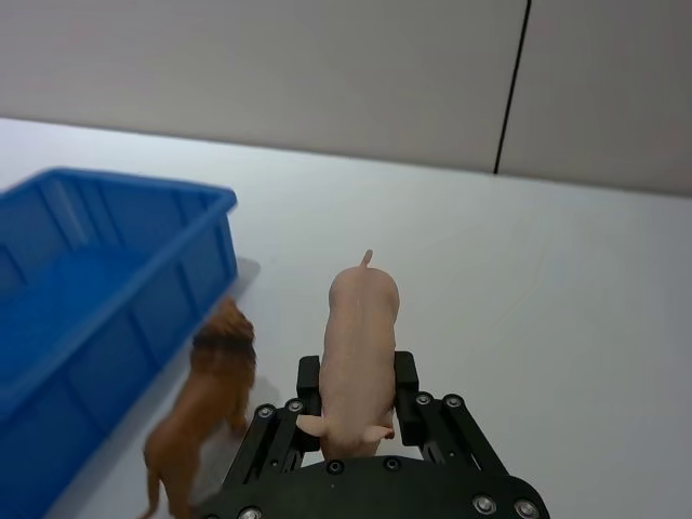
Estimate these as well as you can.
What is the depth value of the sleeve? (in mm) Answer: Not in frame
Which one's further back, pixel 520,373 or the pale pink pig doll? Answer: pixel 520,373
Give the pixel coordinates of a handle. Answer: No handle visible
